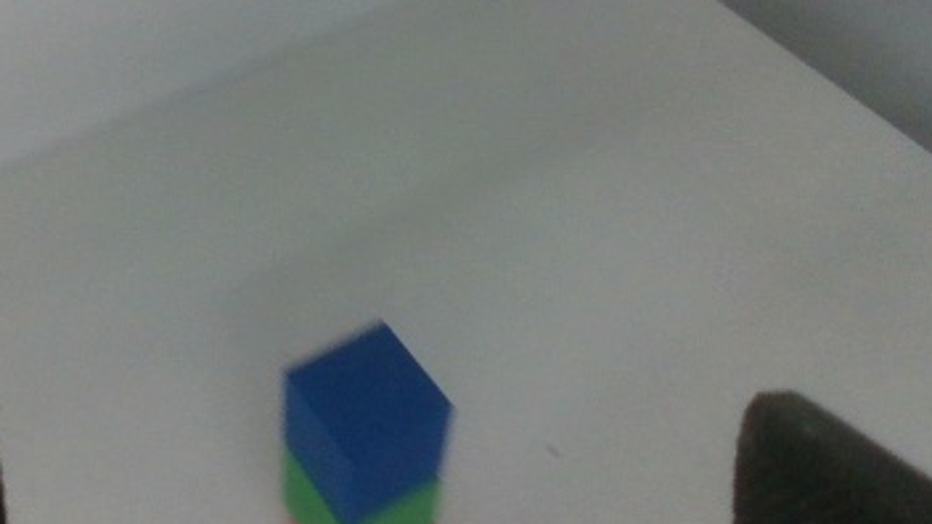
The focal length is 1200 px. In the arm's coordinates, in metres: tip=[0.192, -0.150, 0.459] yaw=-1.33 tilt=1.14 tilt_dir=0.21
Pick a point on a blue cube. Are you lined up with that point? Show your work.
Blue cube: pixel (369, 408)
Going straight down, the gripper lands: below the picture
Gap right in the picture ≈ 0.024 m
Gap up in the picture ≈ 0.199 m
Picture right, in the arm's axes = (cos(yaw), sin(yaw)) = (cos(-1.33), sin(-1.33)) = (0.238, -0.971)
Picture up, in the arm's axes = (-sin(yaw), cos(yaw)) = (0.971, 0.238)
Move = gap right × picture right + gap up × picture up = 0.024 × (0.238, -0.971) + 0.199 × (0.971, 0.238) = (0.199, 0.024) m
Goal = tip + move = (0.192, -0.150) + (0.199, 0.024) = (0.391, -0.126) m
Distance to move = √(0.199² + 0.024²) = 0.200 m
Lined up (within 0.02 m)? 0.200 ≥ 0.02, so no
